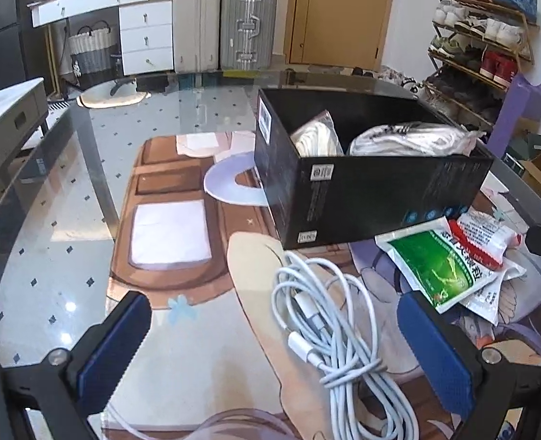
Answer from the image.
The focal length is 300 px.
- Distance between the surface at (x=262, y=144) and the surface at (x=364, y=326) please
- Approximately 15.8 cm
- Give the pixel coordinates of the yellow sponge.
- Yellow sponge not found
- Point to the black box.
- (x=373, y=196)
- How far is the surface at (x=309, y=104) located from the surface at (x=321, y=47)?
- Approximately 238.9 cm
